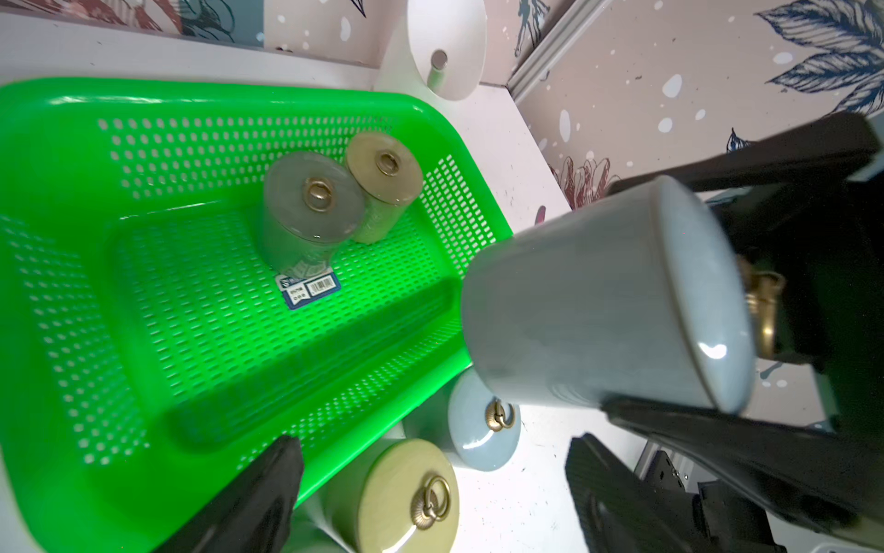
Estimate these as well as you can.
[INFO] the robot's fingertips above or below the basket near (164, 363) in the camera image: below
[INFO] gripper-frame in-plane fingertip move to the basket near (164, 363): 0.204 m left, then 0.076 m down
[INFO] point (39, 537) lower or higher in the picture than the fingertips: lower
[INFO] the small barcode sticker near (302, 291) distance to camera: 0.305 m
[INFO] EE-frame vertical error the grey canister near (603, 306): 0.037 m up
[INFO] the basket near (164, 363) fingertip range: 0.247 m
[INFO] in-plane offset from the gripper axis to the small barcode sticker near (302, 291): 0.132 m left, then 0.066 m down
